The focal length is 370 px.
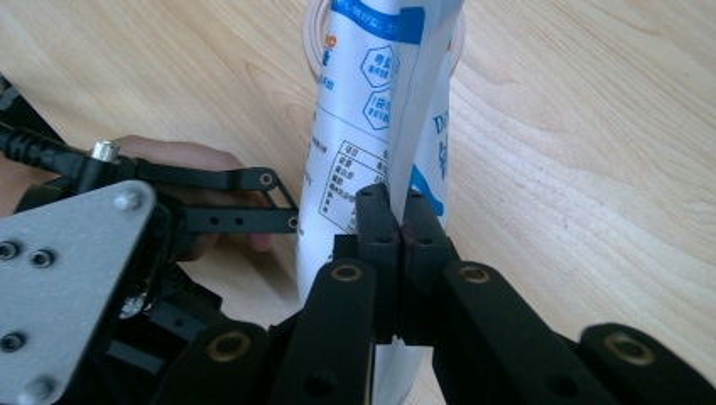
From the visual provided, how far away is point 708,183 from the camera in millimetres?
253

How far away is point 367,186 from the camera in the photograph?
12.8cm

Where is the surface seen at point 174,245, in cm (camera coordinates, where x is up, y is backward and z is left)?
(-1.9, -15.8, 7.9)

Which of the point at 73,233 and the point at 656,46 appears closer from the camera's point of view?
the point at 73,233

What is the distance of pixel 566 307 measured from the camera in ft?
0.822

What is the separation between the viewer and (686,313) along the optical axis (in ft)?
0.810

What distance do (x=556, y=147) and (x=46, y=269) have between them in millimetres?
285

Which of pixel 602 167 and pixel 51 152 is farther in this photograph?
pixel 602 167

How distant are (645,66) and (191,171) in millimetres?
308

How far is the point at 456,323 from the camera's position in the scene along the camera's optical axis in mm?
67

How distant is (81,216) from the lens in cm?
11.5

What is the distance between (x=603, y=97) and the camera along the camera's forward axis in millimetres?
261

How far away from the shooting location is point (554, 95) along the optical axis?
0.862 ft

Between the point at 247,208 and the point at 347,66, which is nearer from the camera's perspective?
the point at 347,66

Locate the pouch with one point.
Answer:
(355, 127)

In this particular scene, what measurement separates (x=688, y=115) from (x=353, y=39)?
0.273 m

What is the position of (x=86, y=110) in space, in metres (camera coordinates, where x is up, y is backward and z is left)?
(0.070, -0.279, 0.207)

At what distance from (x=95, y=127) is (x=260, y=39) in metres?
0.143
